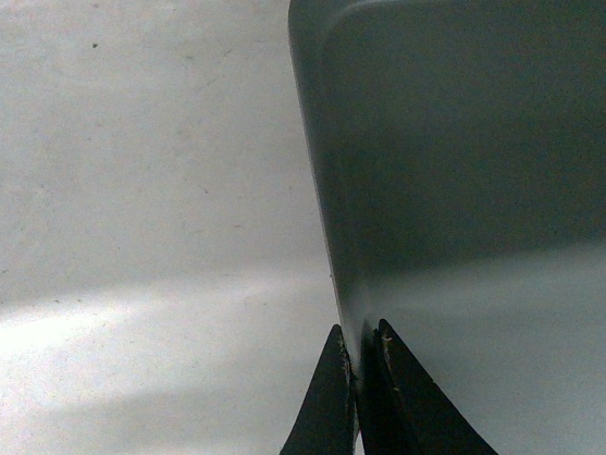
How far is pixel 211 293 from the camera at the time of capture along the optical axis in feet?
0.593

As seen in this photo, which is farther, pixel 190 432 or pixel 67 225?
pixel 67 225

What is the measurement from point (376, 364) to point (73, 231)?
16.1cm

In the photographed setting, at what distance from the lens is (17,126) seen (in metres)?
0.226

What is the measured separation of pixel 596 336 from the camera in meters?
0.102

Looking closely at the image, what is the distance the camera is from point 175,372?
6.53 inches

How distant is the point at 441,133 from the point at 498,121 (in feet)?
0.060

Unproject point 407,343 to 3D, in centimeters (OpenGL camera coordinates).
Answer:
(2.5, -2.8, -10.3)

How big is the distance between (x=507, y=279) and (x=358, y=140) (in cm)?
5.7

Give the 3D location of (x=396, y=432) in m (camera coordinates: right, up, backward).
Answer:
(0.017, -0.037, -0.077)

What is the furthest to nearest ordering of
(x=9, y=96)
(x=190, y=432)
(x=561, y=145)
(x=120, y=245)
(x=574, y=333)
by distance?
(x=9, y=96) > (x=120, y=245) > (x=190, y=432) > (x=561, y=145) > (x=574, y=333)

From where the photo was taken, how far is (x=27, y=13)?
26.4 centimetres

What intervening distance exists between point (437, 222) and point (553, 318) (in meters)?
0.037

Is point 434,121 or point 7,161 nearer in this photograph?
point 434,121

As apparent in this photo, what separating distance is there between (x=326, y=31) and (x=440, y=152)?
0.057m

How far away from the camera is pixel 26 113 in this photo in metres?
0.230

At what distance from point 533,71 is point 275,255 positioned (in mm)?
115

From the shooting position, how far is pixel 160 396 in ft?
0.529

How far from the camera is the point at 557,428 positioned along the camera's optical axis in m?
0.095

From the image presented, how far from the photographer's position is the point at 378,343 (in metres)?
0.087

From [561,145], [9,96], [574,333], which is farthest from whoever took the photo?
[9,96]

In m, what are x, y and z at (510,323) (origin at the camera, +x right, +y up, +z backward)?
(0.050, -0.023, -0.104)

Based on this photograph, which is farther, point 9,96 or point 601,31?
point 9,96
